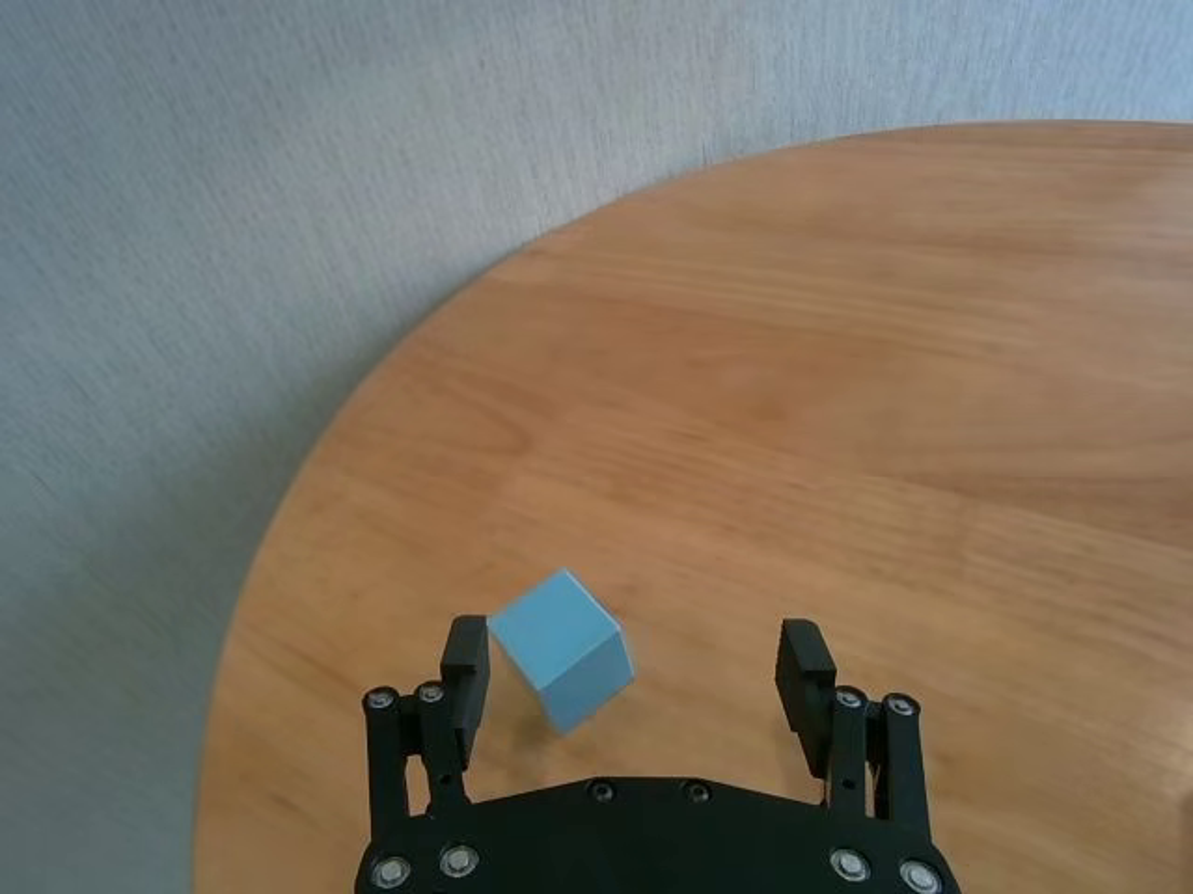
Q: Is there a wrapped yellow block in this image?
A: No
Q: Planning a pinch grasp: is the loose block narrower than the 1.2 cm finger gap?
A: No
